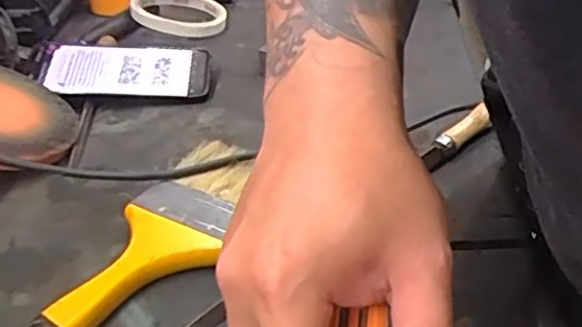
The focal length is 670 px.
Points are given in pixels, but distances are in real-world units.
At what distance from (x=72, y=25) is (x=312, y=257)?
670 millimetres

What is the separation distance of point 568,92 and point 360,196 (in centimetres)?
7.9

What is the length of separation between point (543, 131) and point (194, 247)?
0.894 ft

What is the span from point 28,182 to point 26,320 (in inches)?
5.88

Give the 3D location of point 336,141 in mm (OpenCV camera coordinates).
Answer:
(18, -8, 251)

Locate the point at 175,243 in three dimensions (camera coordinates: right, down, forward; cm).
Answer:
(-7.2, 5.3, 44.5)

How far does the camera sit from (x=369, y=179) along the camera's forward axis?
239mm

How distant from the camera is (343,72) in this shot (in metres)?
0.266

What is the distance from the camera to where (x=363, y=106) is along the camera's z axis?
25.8 cm

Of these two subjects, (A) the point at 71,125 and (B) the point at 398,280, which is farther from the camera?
(A) the point at 71,125

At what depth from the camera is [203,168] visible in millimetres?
511

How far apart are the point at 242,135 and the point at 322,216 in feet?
1.185

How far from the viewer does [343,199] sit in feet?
0.769

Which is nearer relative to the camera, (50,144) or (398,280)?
(398,280)

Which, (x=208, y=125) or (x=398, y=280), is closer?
(x=398, y=280)

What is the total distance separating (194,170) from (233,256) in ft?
0.883

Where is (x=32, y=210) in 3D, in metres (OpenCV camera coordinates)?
(-0.186, 0.037, 0.522)

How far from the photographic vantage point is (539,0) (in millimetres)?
193

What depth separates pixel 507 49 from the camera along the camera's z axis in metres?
0.219

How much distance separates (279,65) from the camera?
289mm

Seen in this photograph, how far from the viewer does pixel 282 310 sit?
222mm
